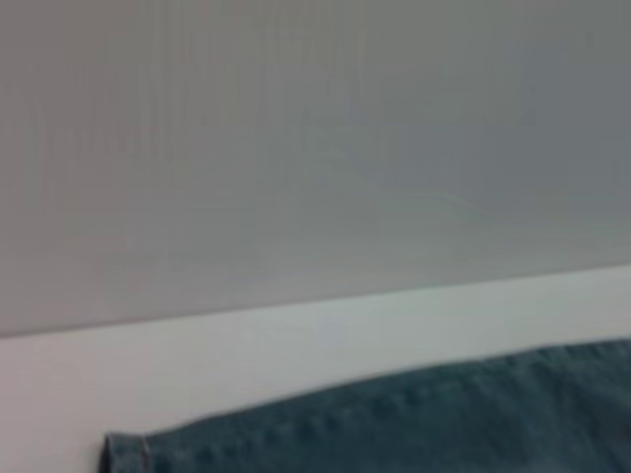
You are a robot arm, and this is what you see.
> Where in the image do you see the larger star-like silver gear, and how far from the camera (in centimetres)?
I'd need a view that shows the larger star-like silver gear, and this one doesn't.
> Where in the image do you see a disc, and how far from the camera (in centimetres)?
I don't see the disc anywhere in the frame.
